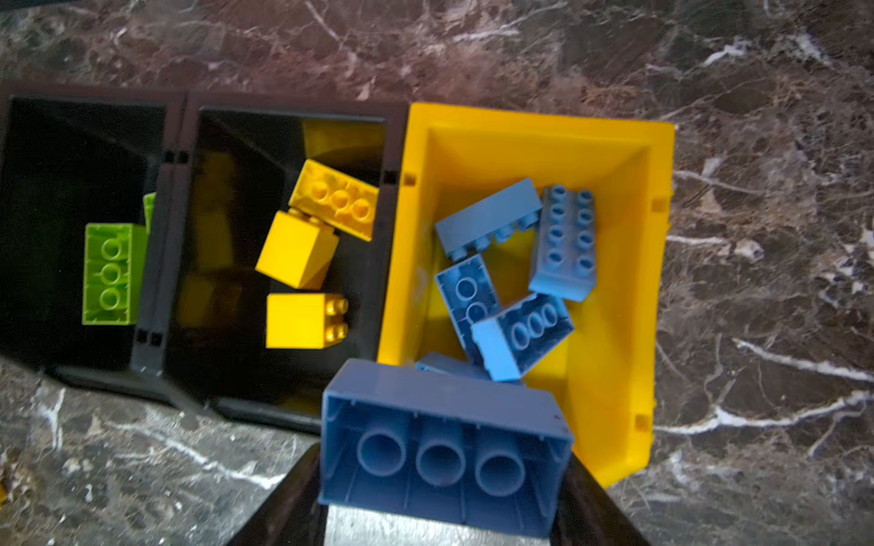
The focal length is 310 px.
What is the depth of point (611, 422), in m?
0.14
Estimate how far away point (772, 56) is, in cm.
20.3
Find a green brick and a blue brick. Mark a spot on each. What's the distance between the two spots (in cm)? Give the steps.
Green brick: pixel (116, 243), depth ≈ 20.9 cm
Blue brick: pixel (505, 213), depth ≈ 18.1 cm
Gap in the image plane ≈ 26.0 cm
Depth gap = 20.9 - 18.1 = 2.8 cm
Straight-line distance = √(gap in the image plane² + depth gap²) = √(26.0² + 2.8²) = 26.2 cm
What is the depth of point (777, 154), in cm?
20.0
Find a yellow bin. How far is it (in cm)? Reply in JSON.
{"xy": [471, 150], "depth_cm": 16.0}
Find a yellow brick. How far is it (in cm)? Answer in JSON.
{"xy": [305, 317], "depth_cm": 19.3}
